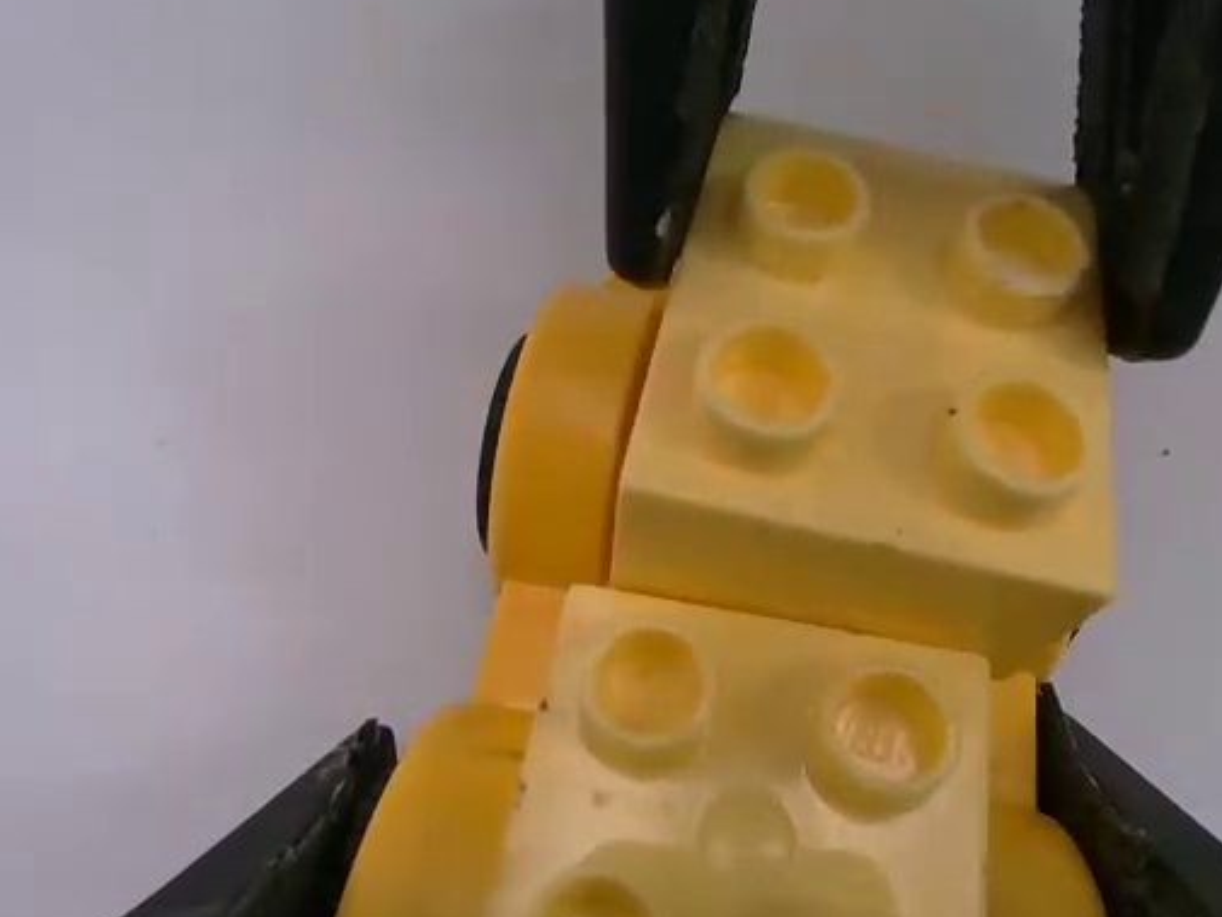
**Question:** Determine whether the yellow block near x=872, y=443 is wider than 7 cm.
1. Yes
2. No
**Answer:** 2

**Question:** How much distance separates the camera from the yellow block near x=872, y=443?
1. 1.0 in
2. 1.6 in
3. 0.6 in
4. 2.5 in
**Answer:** 4

